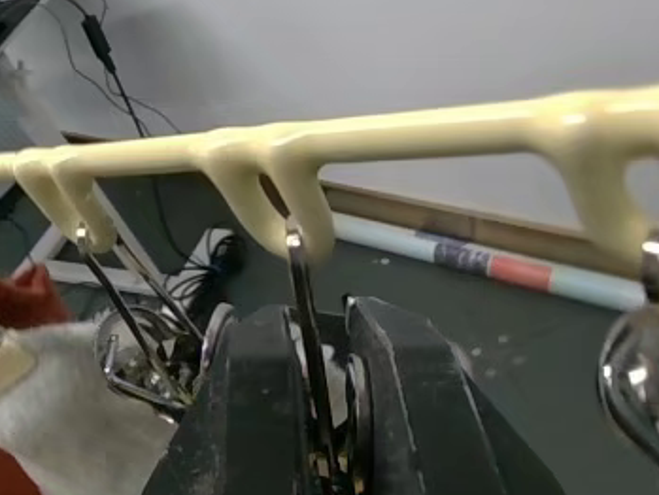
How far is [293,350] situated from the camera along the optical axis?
3.14 inches

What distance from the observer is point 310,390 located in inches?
3.50

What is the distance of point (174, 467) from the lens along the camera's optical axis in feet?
0.225

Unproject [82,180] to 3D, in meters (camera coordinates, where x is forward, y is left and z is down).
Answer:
(0.099, 0.034, -0.009)

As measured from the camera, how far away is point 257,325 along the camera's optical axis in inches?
3.25

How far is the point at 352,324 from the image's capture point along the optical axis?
92 mm

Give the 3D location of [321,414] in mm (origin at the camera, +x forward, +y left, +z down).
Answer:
(87, 1, 20)

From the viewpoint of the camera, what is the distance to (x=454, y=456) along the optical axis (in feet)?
0.223

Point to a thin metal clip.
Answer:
(310, 363)

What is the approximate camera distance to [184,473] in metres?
0.067

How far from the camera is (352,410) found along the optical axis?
0.088 metres
